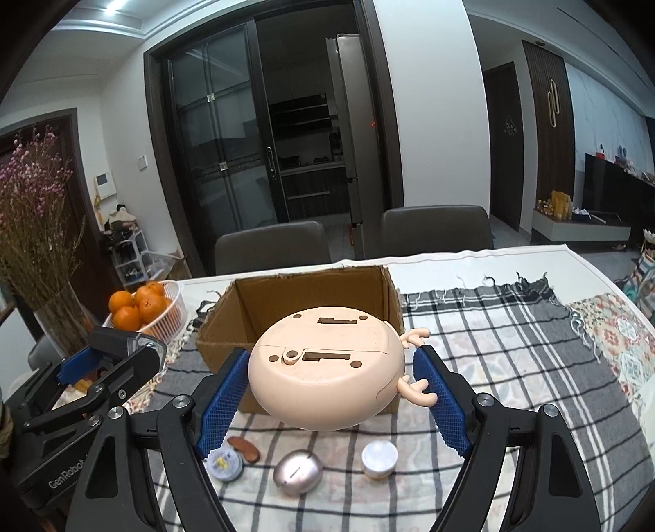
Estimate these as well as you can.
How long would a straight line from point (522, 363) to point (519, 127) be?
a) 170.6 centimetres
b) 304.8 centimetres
b
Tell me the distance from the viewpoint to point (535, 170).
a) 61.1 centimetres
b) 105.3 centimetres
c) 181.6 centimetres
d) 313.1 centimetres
c
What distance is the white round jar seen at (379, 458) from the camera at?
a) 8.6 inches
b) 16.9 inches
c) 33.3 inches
a
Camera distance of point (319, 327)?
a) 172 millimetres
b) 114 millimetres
b
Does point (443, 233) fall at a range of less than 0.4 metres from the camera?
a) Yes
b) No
b
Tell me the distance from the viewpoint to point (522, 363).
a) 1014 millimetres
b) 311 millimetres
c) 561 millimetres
b
